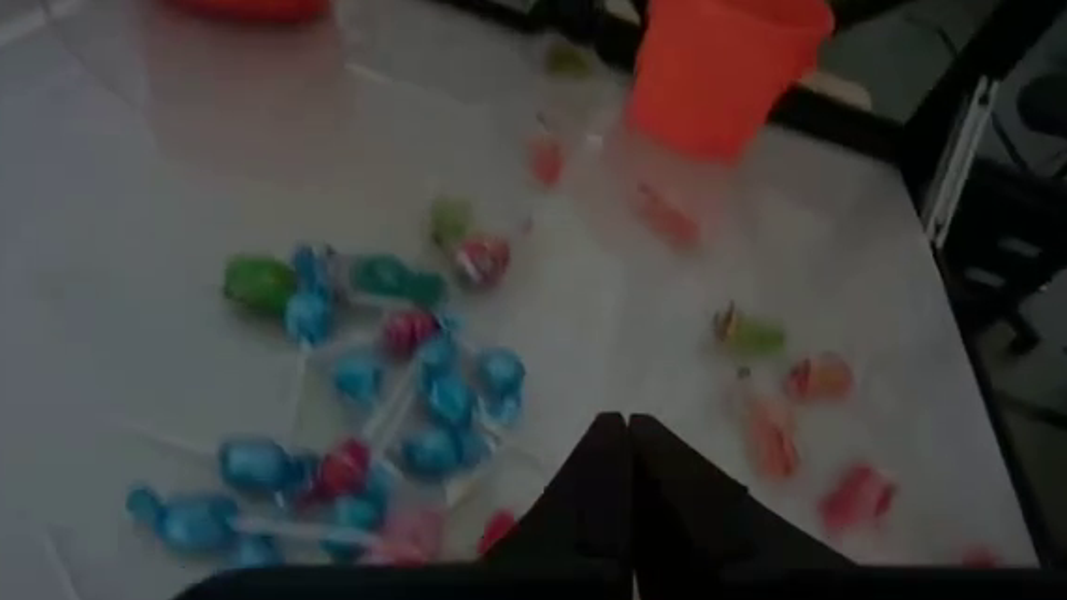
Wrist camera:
[request] Consider two statements: the green candy at pixel column 260, row 279 is to the right of the red packet at pixel column 858, row 503, and the green candy at pixel column 260, row 279 is to the left of the red packet at pixel column 858, row 503. Which statement holds, the first claim or the second claim?
[reply] the second claim
[request] Printing this photo line by line beginning at the top, would the red packet at pixel column 858, row 503 start printing later than the green candy at pixel column 260, row 279?
[reply] yes
[request] Does hugging the right side of the frame give more or less clearance from the red packet at pixel column 858, row 503 than hugging the left side?
[reply] less
[request] Which half of the picture (left or right) would you mask so that the green candy at pixel column 260, row 279 disappears?
[reply] left
